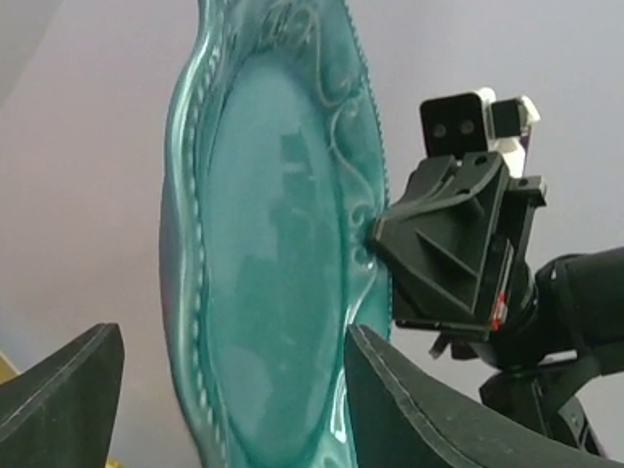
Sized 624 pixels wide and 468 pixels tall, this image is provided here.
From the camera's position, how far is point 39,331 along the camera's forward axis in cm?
84.7

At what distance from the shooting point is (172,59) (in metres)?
0.707

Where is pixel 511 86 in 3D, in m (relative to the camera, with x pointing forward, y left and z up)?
(0.622, -0.187, 0.139)

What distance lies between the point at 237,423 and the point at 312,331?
70 millimetres

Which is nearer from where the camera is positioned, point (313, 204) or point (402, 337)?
point (313, 204)

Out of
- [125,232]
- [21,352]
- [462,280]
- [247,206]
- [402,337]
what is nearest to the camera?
[247,206]

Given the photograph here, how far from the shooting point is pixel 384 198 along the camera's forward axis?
296mm

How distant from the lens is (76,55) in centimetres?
73.9

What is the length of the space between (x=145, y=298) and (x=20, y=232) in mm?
200

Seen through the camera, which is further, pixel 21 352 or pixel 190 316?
pixel 21 352

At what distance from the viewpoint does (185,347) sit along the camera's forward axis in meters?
0.117

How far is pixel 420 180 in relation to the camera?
372 millimetres

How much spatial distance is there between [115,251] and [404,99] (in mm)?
397

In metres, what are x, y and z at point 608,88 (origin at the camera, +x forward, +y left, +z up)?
(0.601, -0.267, 0.131)

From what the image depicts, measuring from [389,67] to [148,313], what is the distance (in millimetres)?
417

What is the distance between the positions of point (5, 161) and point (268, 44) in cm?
71.4

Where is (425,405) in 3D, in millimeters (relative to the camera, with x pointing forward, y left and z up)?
(95, -17, -25)

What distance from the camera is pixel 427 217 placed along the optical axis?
0.323m

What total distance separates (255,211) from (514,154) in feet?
0.805

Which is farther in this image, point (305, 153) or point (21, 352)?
point (21, 352)

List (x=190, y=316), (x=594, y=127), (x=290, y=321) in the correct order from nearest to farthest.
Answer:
(x=190, y=316), (x=290, y=321), (x=594, y=127)

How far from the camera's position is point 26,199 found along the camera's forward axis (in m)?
0.805

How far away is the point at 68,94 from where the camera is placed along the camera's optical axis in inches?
29.67
